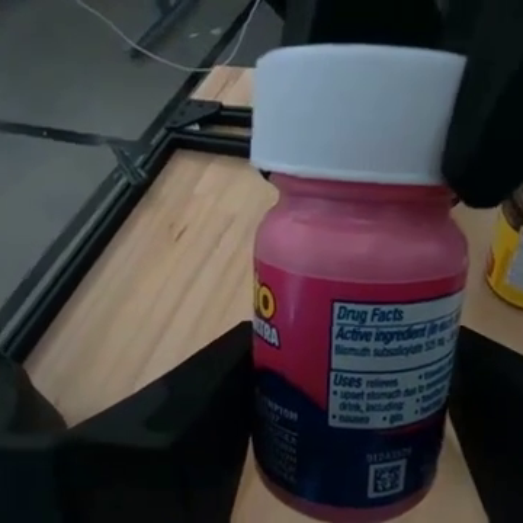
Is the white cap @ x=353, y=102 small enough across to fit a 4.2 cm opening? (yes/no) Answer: yes
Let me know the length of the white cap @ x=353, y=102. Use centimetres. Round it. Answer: 3 cm
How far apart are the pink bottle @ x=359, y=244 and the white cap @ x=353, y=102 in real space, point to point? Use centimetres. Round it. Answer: 2 cm
